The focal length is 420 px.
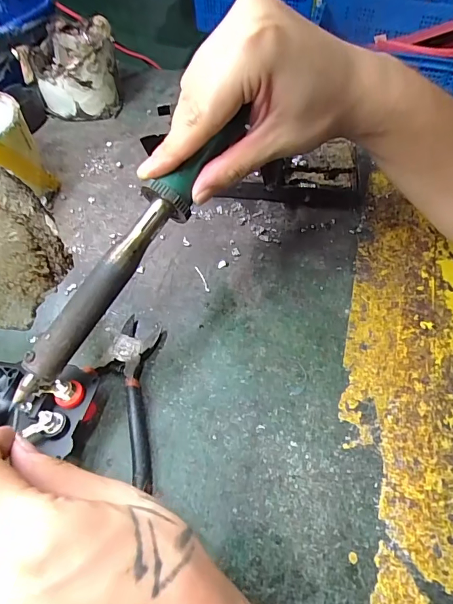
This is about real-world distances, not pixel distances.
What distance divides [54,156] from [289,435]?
323 millimetres

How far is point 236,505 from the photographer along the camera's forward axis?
0.232 metres

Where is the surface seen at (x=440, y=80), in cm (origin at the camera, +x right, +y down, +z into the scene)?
(65.1, -67.1, 128.7)

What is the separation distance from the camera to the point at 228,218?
351 mm

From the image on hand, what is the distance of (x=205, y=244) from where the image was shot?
1.102 feet

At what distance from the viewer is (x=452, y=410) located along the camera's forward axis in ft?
0.859

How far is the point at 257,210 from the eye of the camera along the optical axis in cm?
35.7

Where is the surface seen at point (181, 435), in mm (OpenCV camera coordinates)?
(-27, 80, 253)

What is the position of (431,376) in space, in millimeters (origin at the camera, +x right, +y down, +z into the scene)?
(133, 48, 275)

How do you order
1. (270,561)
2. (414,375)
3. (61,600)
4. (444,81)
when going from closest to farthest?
(61,600) < (270,561) < (414,375) < (444,81)

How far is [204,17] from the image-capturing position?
1898 mm

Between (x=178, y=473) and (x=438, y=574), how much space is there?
144 millimetres

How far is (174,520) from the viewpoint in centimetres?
16.8

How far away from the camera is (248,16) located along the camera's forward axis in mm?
210

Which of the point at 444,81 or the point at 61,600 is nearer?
the point at 61,600

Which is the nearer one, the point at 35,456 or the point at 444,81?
the point at 35,456

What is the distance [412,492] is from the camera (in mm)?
236

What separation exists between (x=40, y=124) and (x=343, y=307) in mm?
348

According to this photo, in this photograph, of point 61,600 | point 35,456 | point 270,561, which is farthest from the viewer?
point 270,561

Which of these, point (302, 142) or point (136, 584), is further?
point (302, 142)

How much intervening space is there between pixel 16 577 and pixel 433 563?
7.86 inches

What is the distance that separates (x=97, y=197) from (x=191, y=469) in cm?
24.3

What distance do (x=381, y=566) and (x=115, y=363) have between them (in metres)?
0.188
